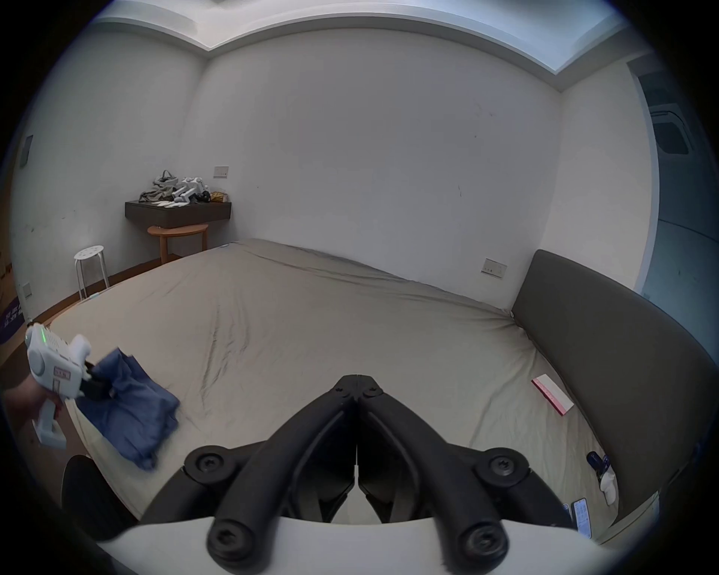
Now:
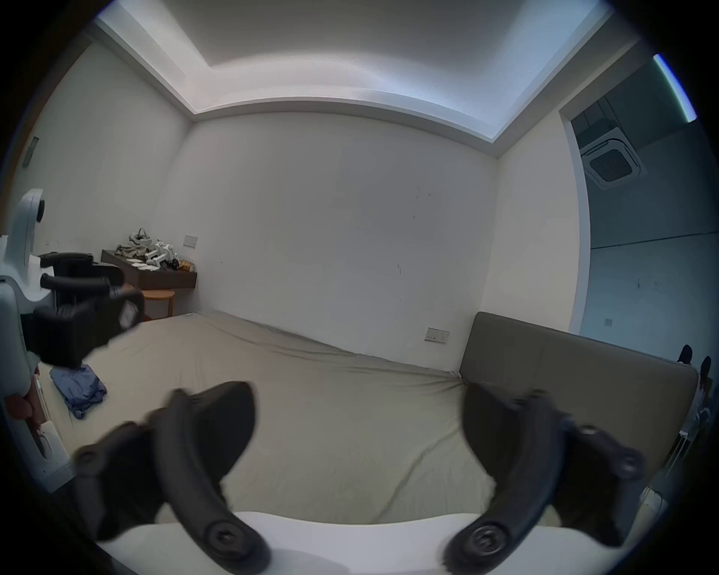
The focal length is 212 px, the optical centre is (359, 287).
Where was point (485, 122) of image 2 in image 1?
[547, 52]
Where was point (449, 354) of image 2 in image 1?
[505, 290]
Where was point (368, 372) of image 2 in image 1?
[424, 301]
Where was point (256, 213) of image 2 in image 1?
[294, 131]
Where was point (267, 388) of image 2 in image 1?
[320, 317]
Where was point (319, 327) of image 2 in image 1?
[370, 250]
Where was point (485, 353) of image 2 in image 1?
[543, 294]
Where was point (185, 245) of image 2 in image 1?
[215, 176]
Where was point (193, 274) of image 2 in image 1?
[227, 204]
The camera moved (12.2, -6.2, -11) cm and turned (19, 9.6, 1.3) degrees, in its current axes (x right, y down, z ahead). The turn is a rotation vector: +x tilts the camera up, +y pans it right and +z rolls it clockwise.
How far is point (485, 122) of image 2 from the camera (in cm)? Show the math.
In image 1: (547, 52)
Lens distortion: too large to triangulate
Estimated depth ≈ 127.4 cm
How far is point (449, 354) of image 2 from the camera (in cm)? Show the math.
In image 1: (505, 290)
Lens distortion: too large to triangulate
Estimated depth ≈ 146.1 cm
